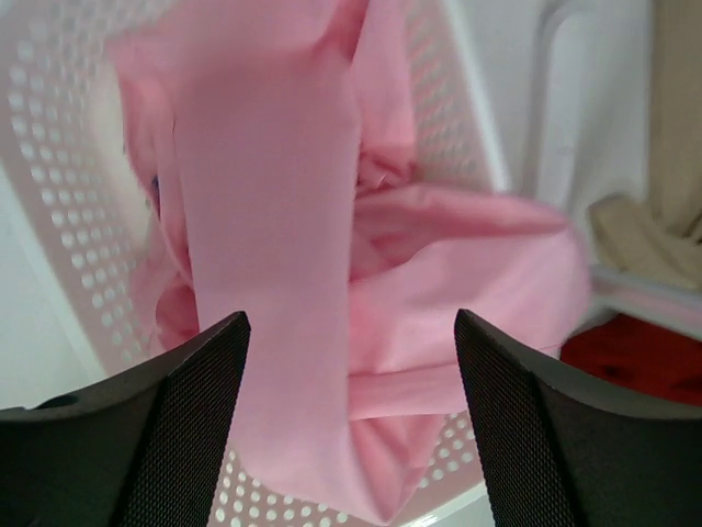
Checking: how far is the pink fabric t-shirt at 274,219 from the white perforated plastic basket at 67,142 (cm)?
Close to 12 centimeters.
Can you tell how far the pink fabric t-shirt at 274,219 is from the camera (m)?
About 0.23 meters.
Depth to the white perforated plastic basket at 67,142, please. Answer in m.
Its depth is about 0.24 meters.
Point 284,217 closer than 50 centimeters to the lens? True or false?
true
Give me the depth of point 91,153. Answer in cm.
Roughly 26 centimeters.
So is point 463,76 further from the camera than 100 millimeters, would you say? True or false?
true
